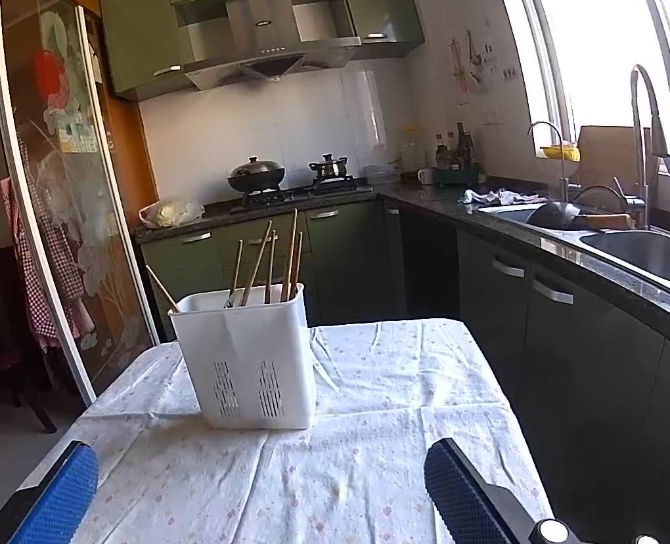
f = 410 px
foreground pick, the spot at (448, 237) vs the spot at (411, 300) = The spot at (448, 237)
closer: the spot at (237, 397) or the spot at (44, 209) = The spot at (237, 397)
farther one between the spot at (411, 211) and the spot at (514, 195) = The spot at (411, 211)
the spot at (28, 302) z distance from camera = 1.30 meters
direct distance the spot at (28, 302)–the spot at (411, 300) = 1.68 meters
